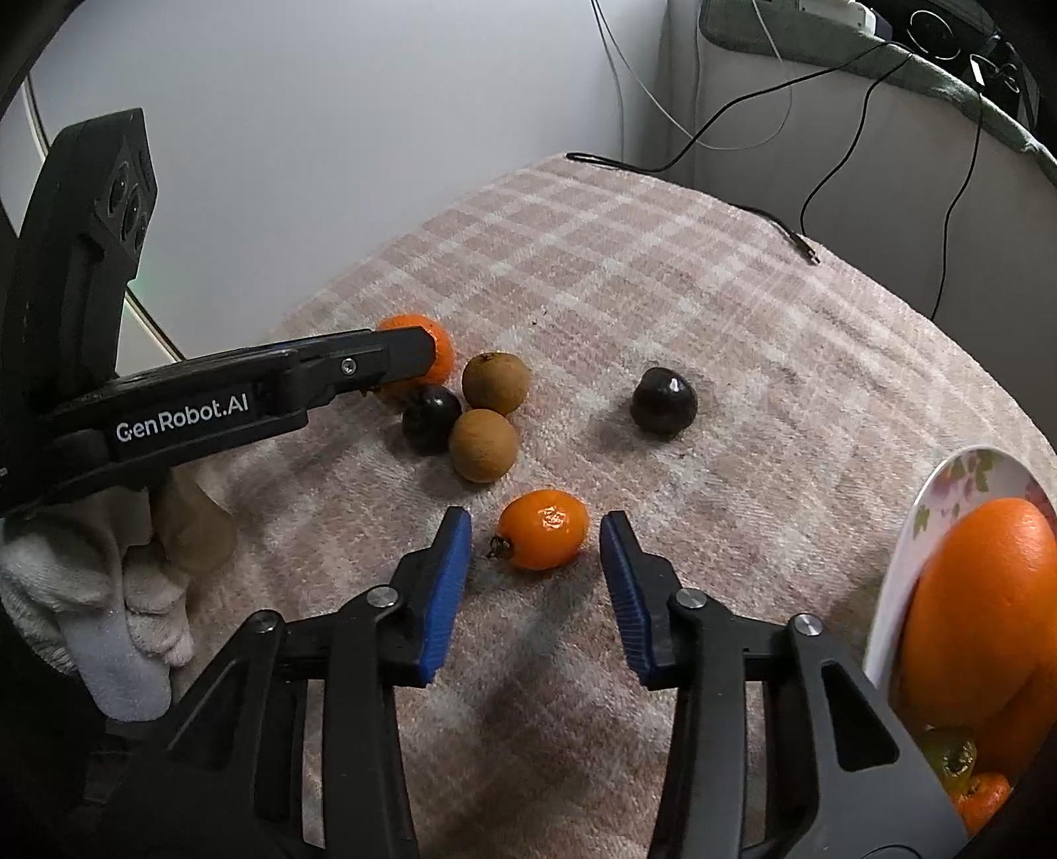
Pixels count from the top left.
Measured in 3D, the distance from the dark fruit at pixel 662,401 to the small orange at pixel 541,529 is 65 mm.
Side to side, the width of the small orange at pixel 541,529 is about 26 mm.
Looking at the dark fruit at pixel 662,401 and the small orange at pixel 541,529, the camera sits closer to the small orange.
